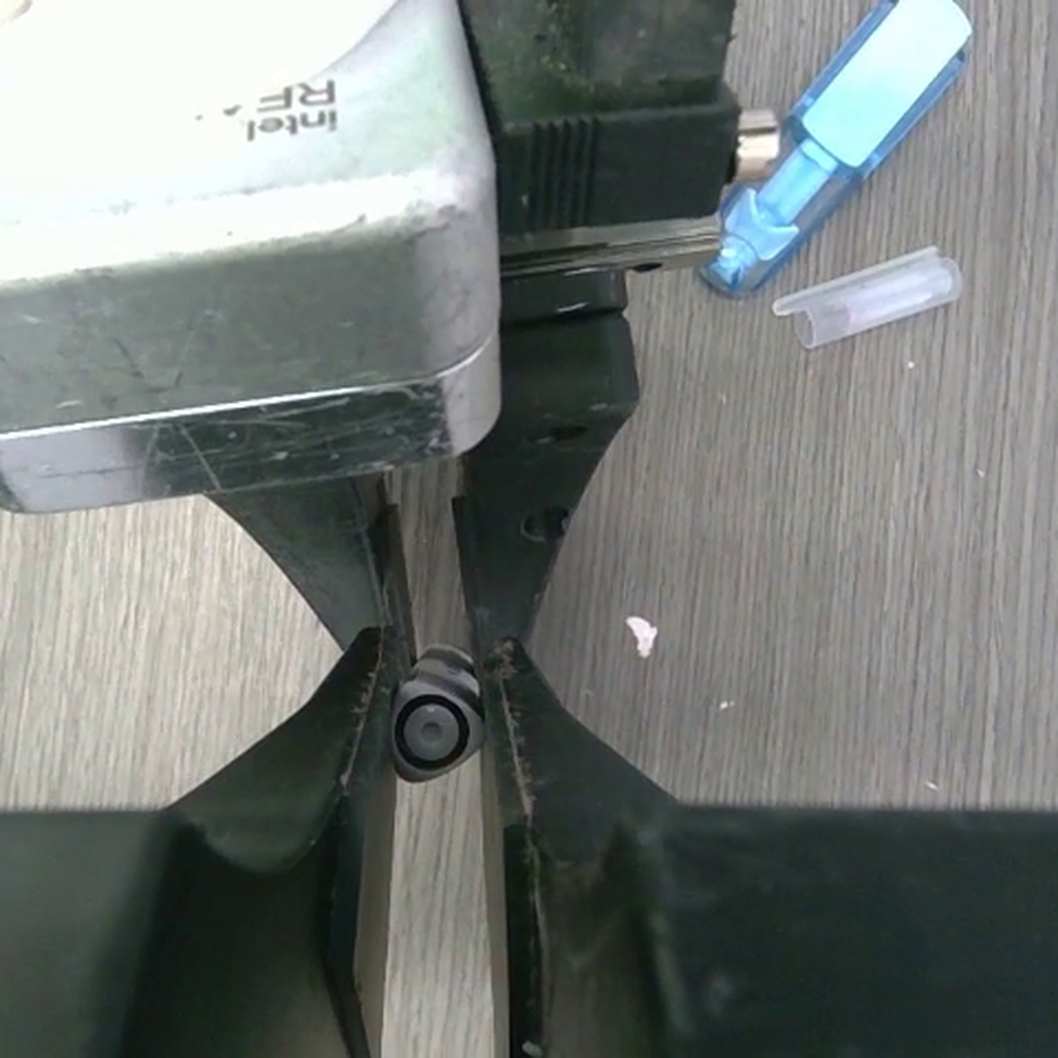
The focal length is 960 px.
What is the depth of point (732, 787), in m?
0.237
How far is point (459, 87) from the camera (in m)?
0.059
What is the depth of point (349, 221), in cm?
5.4
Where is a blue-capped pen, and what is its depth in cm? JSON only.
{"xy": [882, 82], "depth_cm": 23.0}
